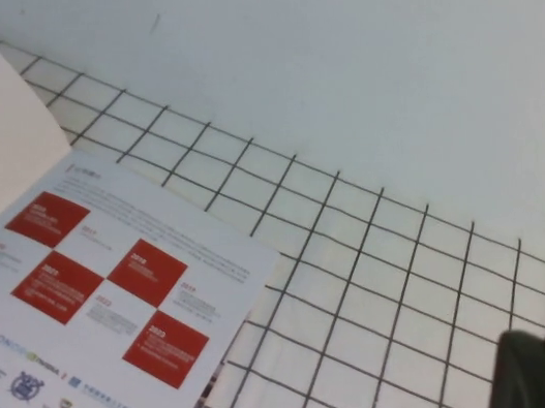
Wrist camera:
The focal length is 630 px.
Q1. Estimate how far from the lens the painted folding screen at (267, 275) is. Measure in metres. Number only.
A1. Painted folding screen not found

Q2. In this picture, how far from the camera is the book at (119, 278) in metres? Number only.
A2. 0.502

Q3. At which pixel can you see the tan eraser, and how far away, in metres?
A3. No tan eraser in view

